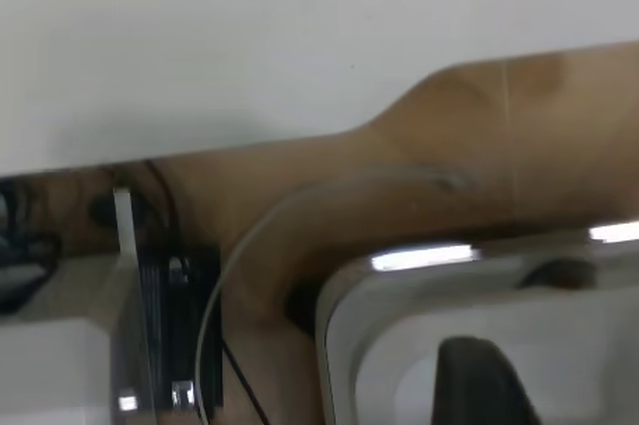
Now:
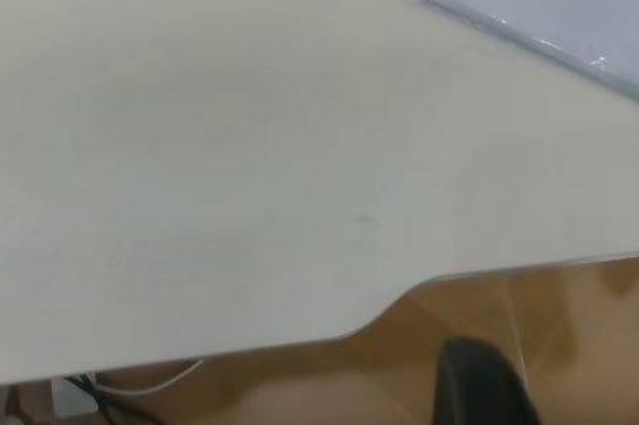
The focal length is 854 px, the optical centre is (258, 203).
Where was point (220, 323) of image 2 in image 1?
[213, 115]
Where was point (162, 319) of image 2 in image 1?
[149, 110]
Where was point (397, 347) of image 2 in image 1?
hidden
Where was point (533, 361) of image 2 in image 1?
[517, 92]
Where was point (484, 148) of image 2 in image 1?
out of view
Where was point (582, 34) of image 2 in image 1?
out of view
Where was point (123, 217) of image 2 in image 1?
out of view
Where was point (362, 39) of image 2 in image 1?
out of view
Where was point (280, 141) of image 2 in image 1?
out of view
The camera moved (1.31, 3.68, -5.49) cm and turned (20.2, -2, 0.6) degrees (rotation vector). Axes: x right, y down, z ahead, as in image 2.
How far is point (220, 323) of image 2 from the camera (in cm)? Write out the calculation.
Match in image 1: (213, 115)
Lens distortion: small
Without the rotation = (213, 115) rotated by (-20.2, 2, -0.6) degrees = (243, 421)
Parallax in y = 421 - 323 = 98 px
Pixels from centre = 421 - 203 = 218 px
Depth = (focal length * move down - pixels from centre * move ahead) / parallax = (854 * 3.68 - 218 * (-5.49)) / 98 = (3142.72 - (-1196.82)) / 98 = 4339.54 / 98 = 44.3 cm
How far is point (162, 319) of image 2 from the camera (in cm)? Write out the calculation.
Match in image 1: (149, 110)
Lens distortion: small
Without the rotation = (149, 110) rotated by (-20.2, 2, -0.6) degrees = (178, 417)
Parallax in y = 417 - 319 = 98 px
Pixels from centre = 417 - 203 = 214 px
Depth = (focal length * move down - pixels from centre * move ahead) / parallax = (854 * 3.68 - 214 * (-5.49)) / 98 = (3142.72 - (-1174.86)) / 98 = 4317.58 / 98 = 44.1 cm
